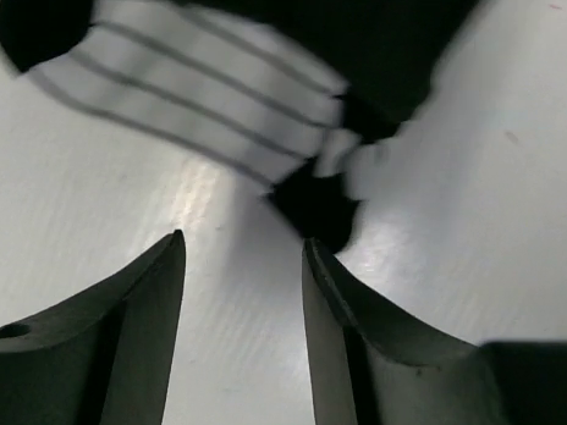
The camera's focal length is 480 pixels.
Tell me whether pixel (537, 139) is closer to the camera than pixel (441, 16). No.
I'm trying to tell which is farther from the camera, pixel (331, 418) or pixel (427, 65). Pixel (427, 65).
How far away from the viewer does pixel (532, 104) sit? 20.6 cm.
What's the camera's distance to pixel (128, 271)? 11.0 cm.
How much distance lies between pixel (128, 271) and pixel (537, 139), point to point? 18.1 cm.
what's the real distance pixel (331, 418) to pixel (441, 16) 11.0 cm.
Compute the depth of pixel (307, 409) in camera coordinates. 22.8 cm.
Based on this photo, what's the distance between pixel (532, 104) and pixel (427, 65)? 7.9 cm.
